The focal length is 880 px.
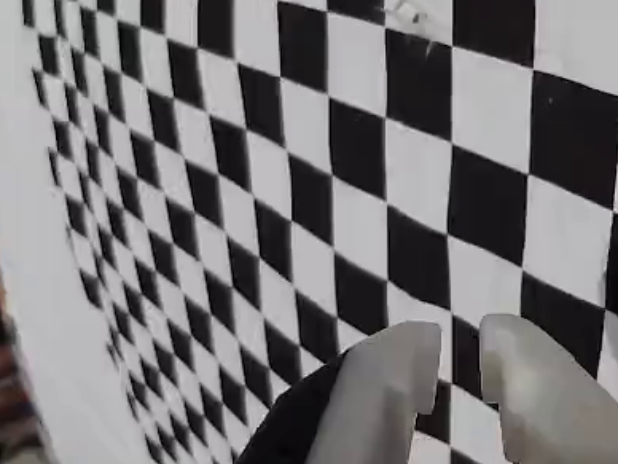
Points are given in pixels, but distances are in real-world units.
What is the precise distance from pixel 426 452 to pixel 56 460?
1.947 feet

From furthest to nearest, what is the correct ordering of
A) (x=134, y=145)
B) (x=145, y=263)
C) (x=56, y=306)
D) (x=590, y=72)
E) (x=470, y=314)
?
1. (x=56, y=306)
2. (x=145, y=263)
3. (x=134, y=145)
4. (x=470, y=314)
5. (x=590, y=72)

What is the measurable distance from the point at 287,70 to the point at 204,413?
0.180m

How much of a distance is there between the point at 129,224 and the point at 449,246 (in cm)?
18.6

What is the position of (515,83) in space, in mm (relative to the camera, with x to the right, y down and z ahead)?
(36, -26, 150)

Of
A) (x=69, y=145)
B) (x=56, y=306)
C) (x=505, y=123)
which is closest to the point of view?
(x=505, y=123)

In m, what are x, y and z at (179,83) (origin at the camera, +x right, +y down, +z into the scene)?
(-0.040, -0.044, 0.260)

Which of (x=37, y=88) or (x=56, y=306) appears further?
(x=56, y=306)

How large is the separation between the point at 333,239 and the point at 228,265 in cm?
6.8

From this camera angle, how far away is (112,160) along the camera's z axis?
1.088ft

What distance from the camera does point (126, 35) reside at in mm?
284

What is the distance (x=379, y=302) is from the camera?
209 mm

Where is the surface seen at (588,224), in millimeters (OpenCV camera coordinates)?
(48, -1, 147)

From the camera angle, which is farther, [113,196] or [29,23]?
[29,23]

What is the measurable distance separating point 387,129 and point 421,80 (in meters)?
0.017

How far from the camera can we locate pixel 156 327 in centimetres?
35.7

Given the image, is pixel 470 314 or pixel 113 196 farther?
pixel 113 196

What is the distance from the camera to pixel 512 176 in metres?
0.159

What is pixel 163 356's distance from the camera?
14.34 inches

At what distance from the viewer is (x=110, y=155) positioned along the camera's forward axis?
33.3cm

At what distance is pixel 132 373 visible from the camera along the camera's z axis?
16.12 inches

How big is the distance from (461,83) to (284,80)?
62mm

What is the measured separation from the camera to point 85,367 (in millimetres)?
491
